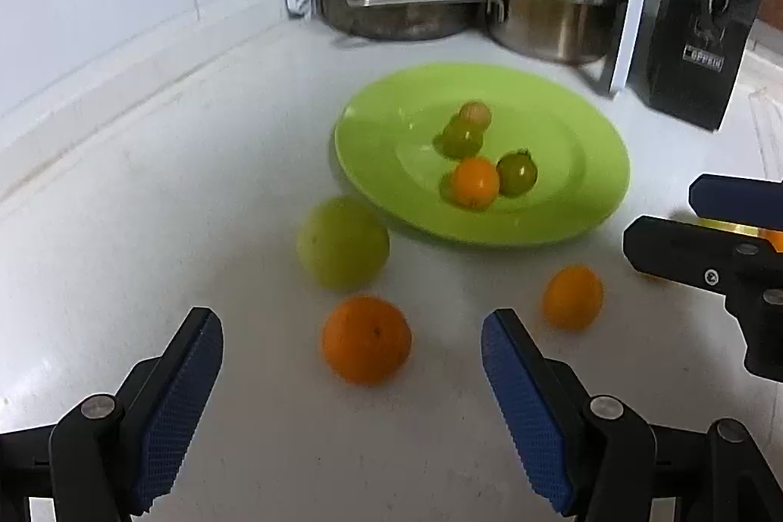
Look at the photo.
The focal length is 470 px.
> Across, is the orange fruit at 367,336 bigger than 2 cm?
yes
> What is the Euclidean distance between the green plate at 388,127 and the black knife block at 700,35?
30.5 cm
> Which is the far one, the black knife block at 700,35 or the orange fruit at 367,336?
the black knife block
